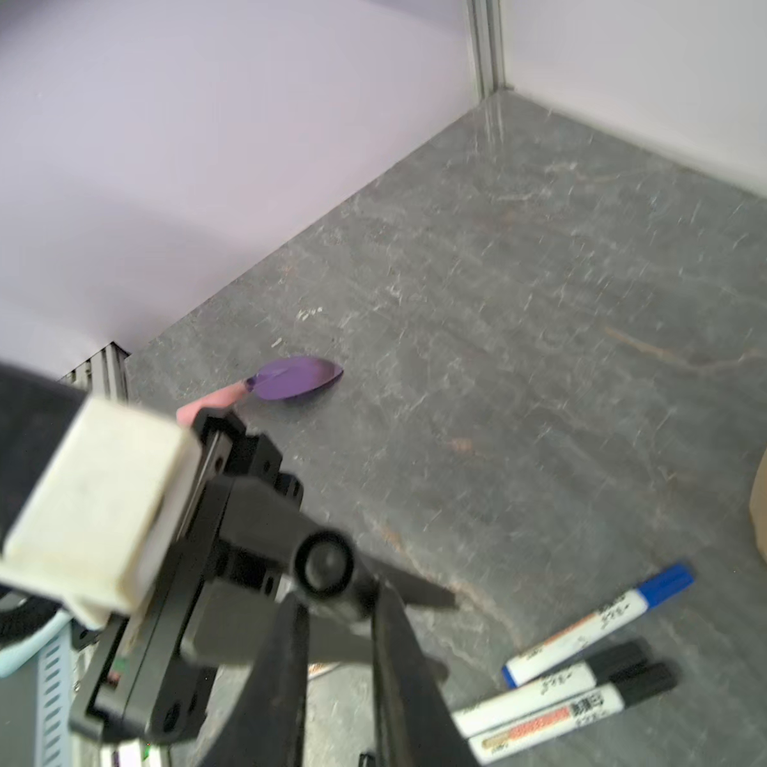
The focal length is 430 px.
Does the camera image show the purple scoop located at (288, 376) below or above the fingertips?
Above.
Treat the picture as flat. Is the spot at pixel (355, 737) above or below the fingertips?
Below.
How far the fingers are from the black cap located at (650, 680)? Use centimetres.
28.6 centimetres.
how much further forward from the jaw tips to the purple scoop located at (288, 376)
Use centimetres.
37.4 centimetres.
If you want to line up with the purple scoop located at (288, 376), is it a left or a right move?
Left.
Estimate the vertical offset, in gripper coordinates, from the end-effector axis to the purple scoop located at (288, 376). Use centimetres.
Down by 14.1 centimetres.
